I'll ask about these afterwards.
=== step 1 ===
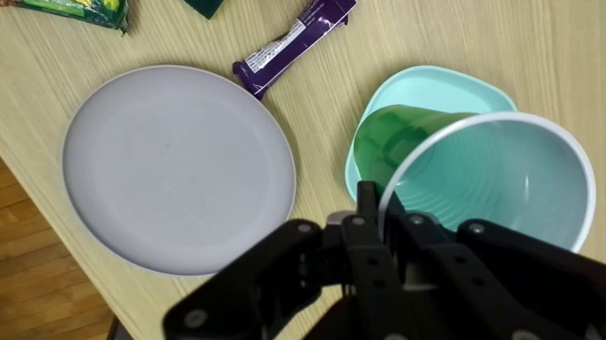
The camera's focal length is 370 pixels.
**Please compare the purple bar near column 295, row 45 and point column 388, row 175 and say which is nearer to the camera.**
point column 388, row 175

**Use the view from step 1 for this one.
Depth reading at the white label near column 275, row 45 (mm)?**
378

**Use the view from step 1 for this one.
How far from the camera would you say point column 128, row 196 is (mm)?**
443

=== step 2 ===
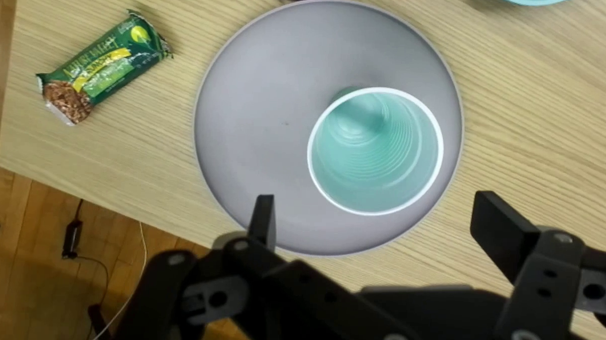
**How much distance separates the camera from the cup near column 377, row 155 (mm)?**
333

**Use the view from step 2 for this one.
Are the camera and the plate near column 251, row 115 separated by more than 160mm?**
Yes.

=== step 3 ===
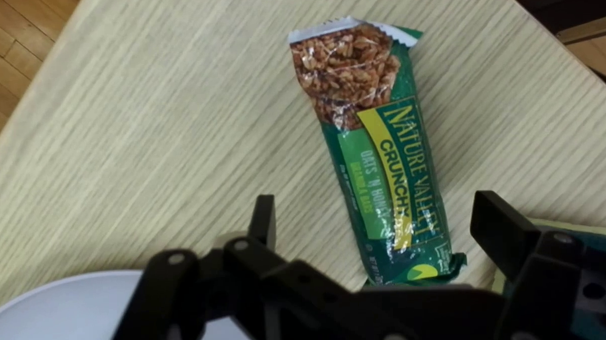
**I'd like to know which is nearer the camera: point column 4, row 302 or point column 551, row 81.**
point column 551, row 81

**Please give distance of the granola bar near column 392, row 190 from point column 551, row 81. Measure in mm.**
96

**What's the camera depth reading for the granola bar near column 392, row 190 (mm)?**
162

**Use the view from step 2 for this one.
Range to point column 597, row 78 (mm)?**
338

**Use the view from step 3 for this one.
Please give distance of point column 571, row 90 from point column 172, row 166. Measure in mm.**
201

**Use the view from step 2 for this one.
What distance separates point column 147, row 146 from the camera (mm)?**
390

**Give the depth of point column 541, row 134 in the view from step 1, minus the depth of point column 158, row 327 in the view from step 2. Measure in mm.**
59

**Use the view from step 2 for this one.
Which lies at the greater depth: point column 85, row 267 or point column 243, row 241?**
point column 85, row 267

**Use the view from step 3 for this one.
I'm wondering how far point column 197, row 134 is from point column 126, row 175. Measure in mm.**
45

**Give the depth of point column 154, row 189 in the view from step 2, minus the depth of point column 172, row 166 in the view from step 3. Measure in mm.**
217

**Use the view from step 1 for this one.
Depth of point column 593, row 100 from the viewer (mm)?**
433

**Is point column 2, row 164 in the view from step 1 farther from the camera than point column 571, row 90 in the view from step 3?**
Yes.

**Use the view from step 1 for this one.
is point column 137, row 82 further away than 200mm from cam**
Yes.

